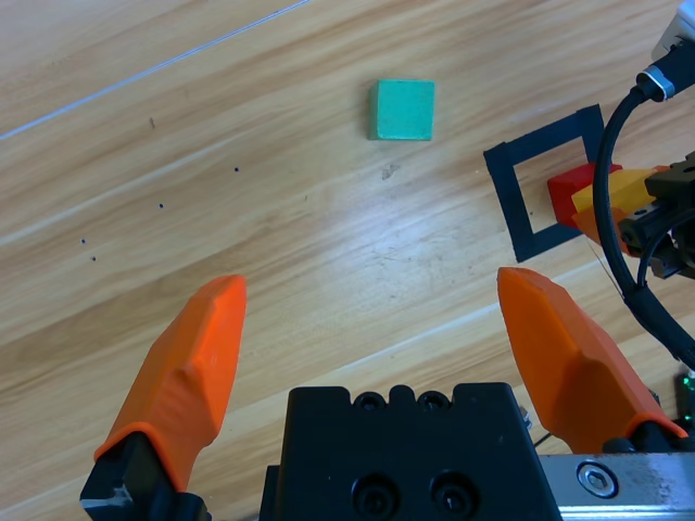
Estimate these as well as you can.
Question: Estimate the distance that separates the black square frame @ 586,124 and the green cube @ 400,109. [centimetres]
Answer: 17.0

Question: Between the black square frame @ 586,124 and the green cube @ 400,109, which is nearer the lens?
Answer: green cube

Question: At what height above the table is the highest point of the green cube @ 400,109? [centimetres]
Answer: 4.2

